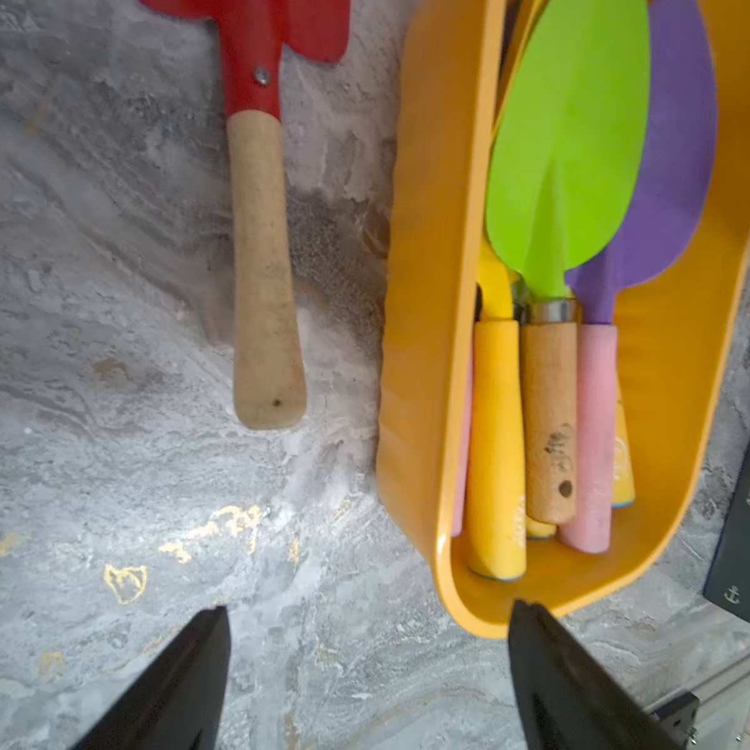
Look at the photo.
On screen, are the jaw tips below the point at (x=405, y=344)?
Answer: Yes
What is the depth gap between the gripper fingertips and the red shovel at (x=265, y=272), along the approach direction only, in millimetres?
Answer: 61 millimetres
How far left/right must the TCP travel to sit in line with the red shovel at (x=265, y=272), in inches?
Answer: Left: 1.2 inches
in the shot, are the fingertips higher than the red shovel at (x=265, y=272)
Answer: No
